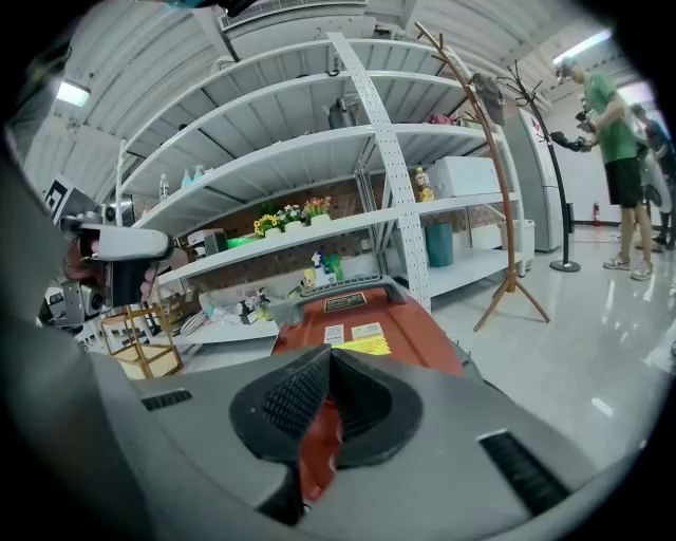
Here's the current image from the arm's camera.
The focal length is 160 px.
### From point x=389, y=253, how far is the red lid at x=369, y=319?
122.4 centimetres

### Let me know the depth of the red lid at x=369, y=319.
17.7 centimetres

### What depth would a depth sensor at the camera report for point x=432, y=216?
134.1 centimetres

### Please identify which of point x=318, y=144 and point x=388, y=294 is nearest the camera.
point x=388, y=294

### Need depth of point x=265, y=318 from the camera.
87.2 centimetres

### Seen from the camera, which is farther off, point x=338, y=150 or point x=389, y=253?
point x=389, y=253

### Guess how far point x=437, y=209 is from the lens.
68.5 centimetres

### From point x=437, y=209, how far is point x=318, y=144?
65.1 centimetres

